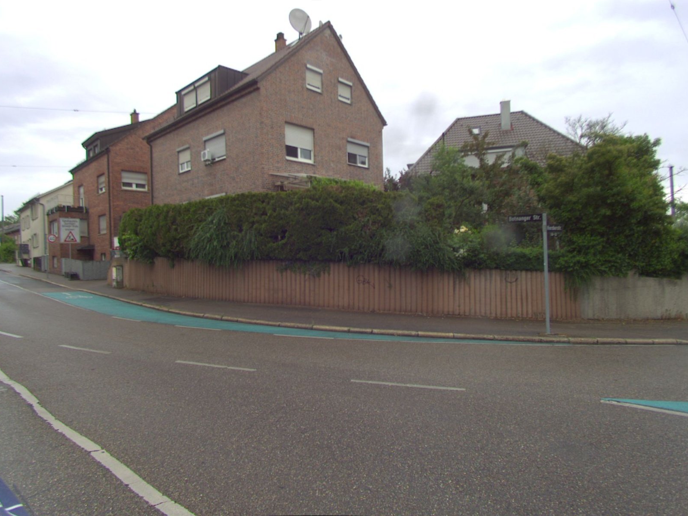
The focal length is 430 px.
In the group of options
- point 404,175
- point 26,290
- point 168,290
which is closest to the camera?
point 168,290

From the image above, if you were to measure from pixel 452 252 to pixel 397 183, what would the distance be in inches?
515

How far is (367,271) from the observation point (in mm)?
14654

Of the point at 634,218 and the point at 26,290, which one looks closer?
the point at 634,218

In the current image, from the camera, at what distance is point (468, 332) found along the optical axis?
34.9ft

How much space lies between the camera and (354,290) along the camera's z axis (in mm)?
14720

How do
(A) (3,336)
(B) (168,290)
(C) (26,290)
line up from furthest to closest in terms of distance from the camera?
(C) (26,290) > (B) (168,290) > (A) (3,336)

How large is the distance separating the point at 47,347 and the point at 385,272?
9808 mm

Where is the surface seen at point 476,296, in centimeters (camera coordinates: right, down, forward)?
(436, 124, 1447)

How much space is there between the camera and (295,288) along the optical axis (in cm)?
1520

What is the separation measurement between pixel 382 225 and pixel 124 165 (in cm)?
2276

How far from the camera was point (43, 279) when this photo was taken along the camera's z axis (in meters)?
28.4

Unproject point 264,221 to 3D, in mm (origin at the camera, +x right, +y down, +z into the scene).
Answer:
(-2810, -1251, 15011)

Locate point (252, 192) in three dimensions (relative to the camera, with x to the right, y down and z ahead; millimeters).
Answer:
(-3968, -2752, 18309)

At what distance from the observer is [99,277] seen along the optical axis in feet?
90.9

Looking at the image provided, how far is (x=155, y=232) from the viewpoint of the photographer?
1751 centimetres

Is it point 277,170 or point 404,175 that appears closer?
point 277,170

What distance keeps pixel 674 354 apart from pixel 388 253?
7.60 m

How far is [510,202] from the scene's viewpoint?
23.7m

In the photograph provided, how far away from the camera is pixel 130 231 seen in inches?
754

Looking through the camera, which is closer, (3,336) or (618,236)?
(3,336)

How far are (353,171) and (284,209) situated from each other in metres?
8.26

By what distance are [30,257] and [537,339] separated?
4761cm
